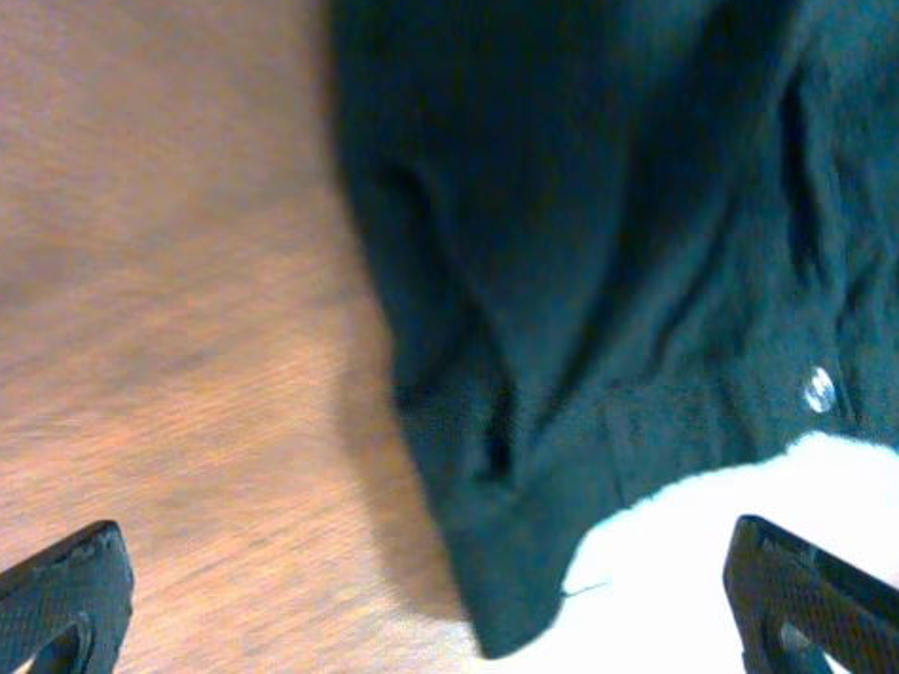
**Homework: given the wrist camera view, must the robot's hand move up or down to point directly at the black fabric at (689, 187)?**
Up

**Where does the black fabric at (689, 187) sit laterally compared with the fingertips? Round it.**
Right by 11 centimeters

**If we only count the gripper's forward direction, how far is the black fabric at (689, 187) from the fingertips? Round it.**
19 centimeters

